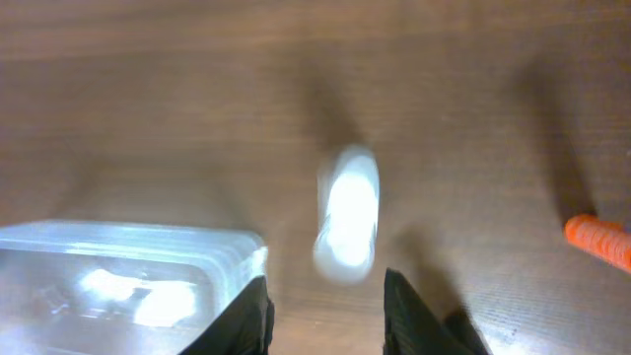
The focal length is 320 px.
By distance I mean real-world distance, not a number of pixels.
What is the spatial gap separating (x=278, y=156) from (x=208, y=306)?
18.4 cm

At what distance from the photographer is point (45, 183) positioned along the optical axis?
1.261 ft

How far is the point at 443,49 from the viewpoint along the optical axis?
27.7 cm

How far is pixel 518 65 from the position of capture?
26.5 centimetres

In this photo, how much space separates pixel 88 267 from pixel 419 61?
433 mm

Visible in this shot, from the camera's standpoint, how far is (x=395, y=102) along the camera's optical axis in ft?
0.948

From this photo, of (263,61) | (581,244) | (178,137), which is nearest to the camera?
(581,244)

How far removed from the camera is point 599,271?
26.6 cm

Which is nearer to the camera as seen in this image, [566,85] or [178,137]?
[566,85]

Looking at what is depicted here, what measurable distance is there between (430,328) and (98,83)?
416 millimetres

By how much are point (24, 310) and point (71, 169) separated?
205 mm

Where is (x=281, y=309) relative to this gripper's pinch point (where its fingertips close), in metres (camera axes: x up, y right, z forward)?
(-0.103, -0.032, 0.237)

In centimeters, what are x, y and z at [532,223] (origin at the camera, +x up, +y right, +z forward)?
(-4.0, 19.0, 27.3)

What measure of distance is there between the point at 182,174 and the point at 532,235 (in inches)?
13.41

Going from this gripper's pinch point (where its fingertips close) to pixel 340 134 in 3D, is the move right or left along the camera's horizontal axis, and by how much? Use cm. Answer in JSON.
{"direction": "right", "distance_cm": 2.7}

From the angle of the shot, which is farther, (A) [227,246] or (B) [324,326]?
(B) [324,326]

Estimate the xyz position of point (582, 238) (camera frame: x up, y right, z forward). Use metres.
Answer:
(-0.048, 0.210, 0.247)

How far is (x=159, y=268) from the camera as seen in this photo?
1.179 feet

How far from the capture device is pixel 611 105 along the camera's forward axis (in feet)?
0.832

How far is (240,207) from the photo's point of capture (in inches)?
13.04

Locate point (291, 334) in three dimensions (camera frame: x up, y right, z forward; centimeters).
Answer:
(-16.5, -2.2, 33.2)

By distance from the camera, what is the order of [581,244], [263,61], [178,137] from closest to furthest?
[581,244] < [263,61] < [178,137]

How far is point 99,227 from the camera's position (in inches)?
14.58

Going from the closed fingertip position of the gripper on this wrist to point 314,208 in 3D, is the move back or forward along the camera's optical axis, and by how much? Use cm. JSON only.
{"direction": "forward", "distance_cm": 21.9}

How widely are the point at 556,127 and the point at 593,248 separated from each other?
9.9cm

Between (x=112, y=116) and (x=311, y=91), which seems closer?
(x=311, y=91)

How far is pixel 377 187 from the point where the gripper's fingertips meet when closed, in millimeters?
214
